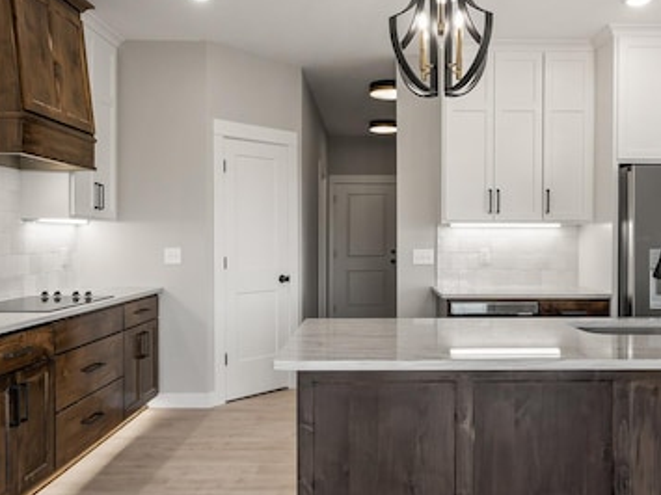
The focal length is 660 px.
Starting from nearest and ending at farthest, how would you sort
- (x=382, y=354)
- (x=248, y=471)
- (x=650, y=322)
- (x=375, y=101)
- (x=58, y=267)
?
(x=382, y=354) < (x=650, y=322) < (x=248, y=471) < (x=58, y=267) < (x=375, y=101)

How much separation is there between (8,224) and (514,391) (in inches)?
120

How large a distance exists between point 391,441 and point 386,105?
17.0 ft

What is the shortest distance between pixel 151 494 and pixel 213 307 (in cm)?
179

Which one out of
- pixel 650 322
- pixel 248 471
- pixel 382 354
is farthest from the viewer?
pixel 248 471

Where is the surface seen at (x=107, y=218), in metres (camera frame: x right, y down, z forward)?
(-1.54, -0.20, 4.74)

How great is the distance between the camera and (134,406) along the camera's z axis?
169 inches

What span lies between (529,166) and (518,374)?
9.06 feet

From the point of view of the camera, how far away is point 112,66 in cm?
479

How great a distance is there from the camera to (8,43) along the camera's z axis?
11.0 feet

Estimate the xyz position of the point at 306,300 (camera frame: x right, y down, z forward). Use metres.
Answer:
(-0.22, 0.50, 6.28)

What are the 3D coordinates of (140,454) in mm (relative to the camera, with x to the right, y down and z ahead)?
(-1072, 1183, 3857)

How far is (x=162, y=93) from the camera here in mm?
4892

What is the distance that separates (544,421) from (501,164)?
2763mm

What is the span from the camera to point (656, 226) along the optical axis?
4162 millimetres

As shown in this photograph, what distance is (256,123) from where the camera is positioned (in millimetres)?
5178

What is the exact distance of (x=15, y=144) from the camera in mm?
3346

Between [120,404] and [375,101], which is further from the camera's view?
[375,101]

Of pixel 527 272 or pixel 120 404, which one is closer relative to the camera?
pixel 120 404

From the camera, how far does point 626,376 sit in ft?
7.21

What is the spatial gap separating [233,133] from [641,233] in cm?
296

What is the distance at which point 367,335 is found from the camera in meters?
2.56

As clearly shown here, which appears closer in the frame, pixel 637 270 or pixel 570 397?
pixel 570 397
